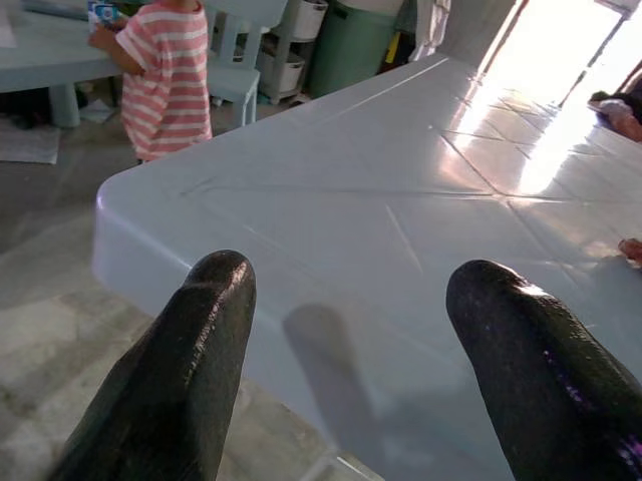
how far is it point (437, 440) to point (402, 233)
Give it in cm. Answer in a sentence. My estimate is 11.6 cm.
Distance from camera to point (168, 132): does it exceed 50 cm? Yep.
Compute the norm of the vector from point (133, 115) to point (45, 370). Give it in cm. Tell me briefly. Approximately 59.0 cm.
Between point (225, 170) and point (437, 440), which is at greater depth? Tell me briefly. Point (225, 170), I'd say.
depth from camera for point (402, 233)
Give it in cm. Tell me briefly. Estimated at 22.7 cm.
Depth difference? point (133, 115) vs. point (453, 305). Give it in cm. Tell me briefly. Roughly 86.4 cm.
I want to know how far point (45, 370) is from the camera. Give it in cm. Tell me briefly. Somewhere near 82.4 cm.
